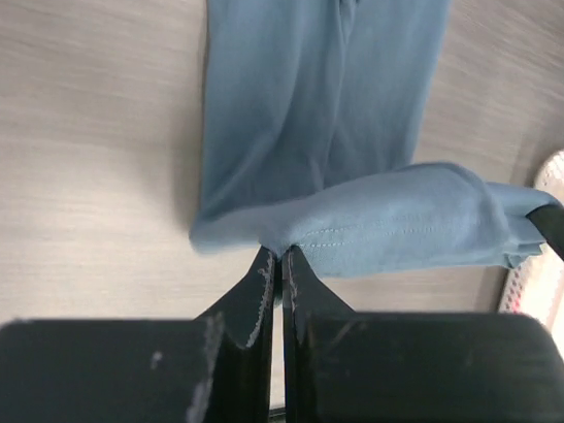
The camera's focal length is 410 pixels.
(1) How far into the scene is the slate-blue t-shirt @ x=300, y=106, counting from the camera (metres)? Tell me briefly.
Solution: About 0.318 m from the camera.
(2) How far does pixel x=391, y=117 sit from pixel x=186, y=224 (metres)? Tell me briefly.
Solution: roughly 0.203 m
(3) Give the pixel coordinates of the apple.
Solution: I can't spot any apple.
